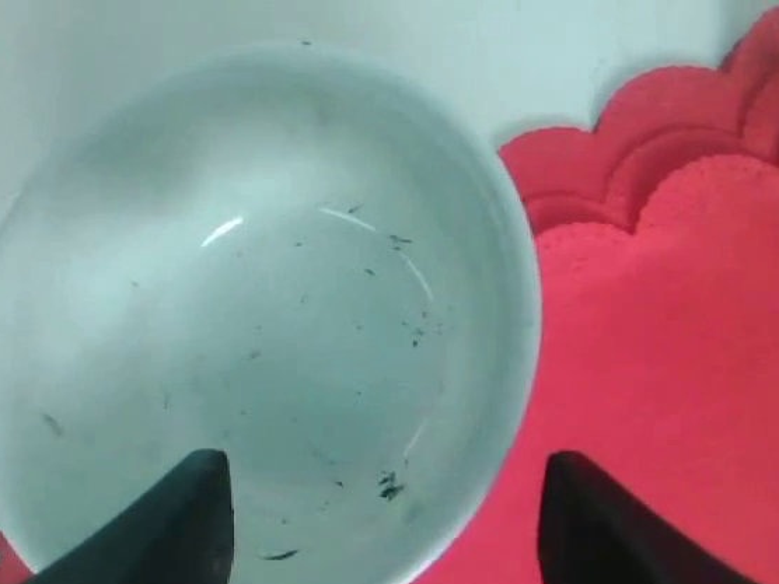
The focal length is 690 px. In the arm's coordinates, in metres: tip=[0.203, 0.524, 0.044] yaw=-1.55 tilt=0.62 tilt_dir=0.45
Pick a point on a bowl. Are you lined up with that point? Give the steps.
Bowl: pixel (272, 269)
Where the gripper would land, going straight down: (412, 498)
Gap right in the picture ≈ -0.050 m
Gap up in the picture ≈ 0.059 m
Picture right, in the arm's axes = (cos(yaw), sin(yaw)) = (cos(-1.55), sin(-1.55)) = (0.021, -1.000)
Picture up, in the arm's axes = (-sin(yaw), cos(yaw)) = (1.000, 0.021)
Move = gap right × picture right + gap up × picture up = -0.050 × (0.021, -1.000) + 0.059 × (1.000, 0.021) = (0.058, 0.051) m
Goal = tip + move = (0.203, 0.524) + (0.058, 0.051) = (0.261, 0.575) m
Length of the move = √(0.058² + 0.051²) = 0.077 m
Lined up (within 0.02 m)? 0.077 ≥ 0.02, so no
